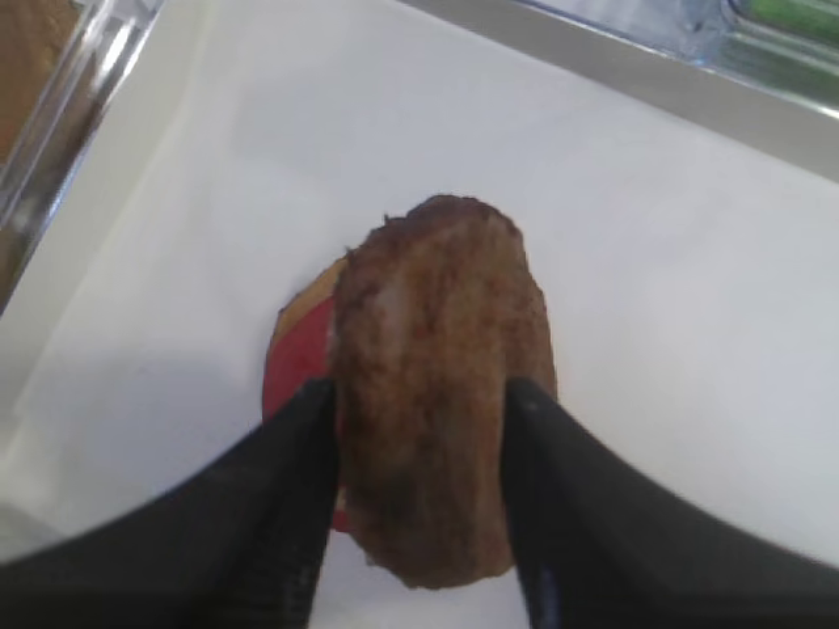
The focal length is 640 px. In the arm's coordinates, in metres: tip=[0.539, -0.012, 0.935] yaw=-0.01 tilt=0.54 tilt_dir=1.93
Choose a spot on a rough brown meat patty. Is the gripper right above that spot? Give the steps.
Rough brown meat patty: pixel (433, 395)
Spot straight below the gripper: (420, 425)
Gap right in the image ≈ 0.003 m
Gap up in the image ≈ 0.006 m
Image right, in the arm's axes = (cos(yaw), sin(yaw)) = (cos(-0.01), sin(-0.01)) = (1.000, -0.010)
Image up, in the arm's axes = (-sin(yaw), cos(yaw)) = (0.010, 1.000)
Move = gap right * image right + gap up * image up = 0.003 * (1.000, -0.010) + 0.006 * (0.010, 1.000) = (0.003, 0.006) m
New position = tip + move = (0.539, -0.012) + (0.003, 0.006) = (0.542, -0.006) m
Length of the move = sqrt(0.003^2 + 0.006^2) = 0.007 m
Lined up (within 0.02 m)? 0.007 < 0.02, so yes
